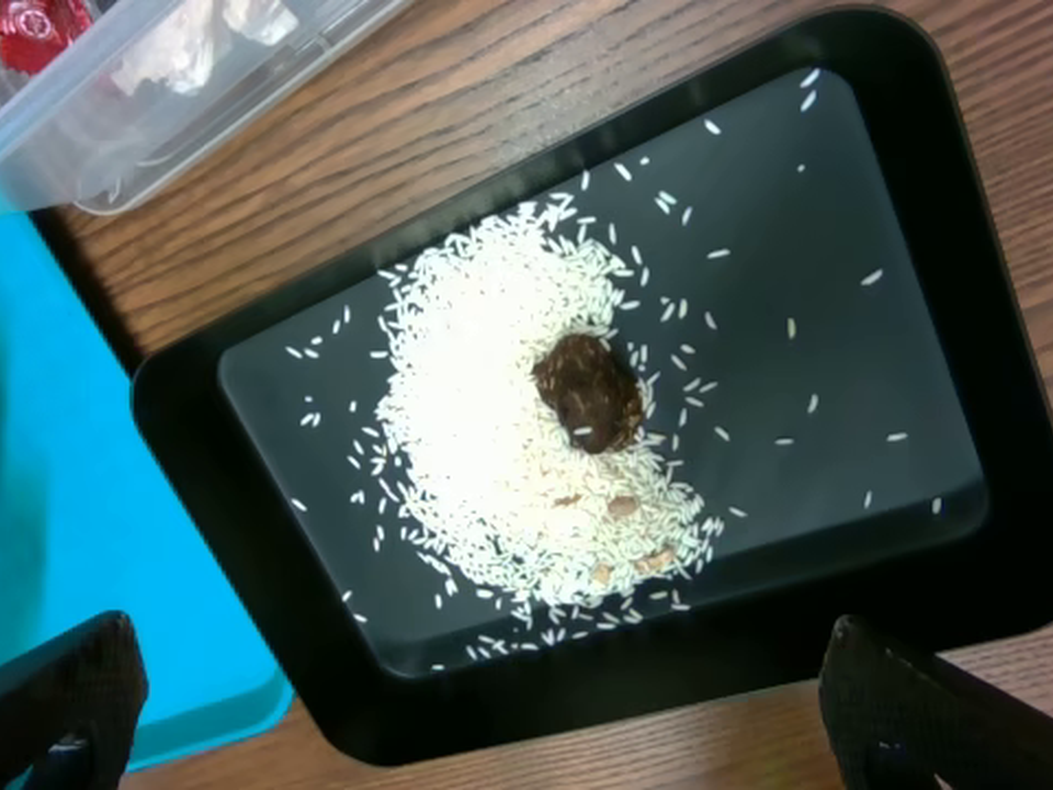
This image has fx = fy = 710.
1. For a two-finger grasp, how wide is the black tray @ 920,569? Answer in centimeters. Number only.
27.0
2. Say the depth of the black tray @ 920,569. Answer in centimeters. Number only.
24.4
